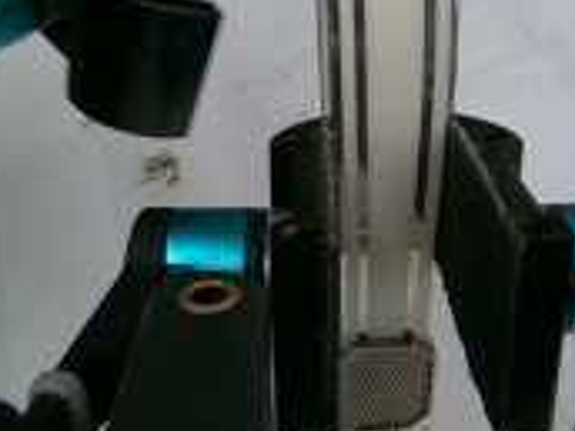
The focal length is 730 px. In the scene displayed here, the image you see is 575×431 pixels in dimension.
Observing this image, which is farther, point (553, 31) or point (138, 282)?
point (553, 31)

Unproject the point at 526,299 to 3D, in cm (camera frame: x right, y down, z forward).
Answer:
(2.5, 0.8, 7.4)

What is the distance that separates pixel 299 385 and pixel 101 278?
0.243 m

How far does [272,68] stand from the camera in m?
0.381

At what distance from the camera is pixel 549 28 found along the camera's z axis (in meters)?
0.384

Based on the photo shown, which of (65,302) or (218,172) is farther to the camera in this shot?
(218,172)

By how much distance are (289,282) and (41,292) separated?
25.5cm

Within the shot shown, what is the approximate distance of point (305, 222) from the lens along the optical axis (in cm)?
7.9

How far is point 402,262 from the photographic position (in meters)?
0.093

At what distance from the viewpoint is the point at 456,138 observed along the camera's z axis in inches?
3.45

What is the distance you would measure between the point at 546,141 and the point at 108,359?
0.304m

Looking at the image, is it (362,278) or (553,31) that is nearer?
(362,278)

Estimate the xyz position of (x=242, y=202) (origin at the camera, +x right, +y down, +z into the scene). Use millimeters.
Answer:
(-20, -7, 329)

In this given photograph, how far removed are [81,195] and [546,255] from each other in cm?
29.4

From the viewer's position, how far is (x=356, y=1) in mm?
83

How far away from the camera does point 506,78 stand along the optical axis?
364 millimetres

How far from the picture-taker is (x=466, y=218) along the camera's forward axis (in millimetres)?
86
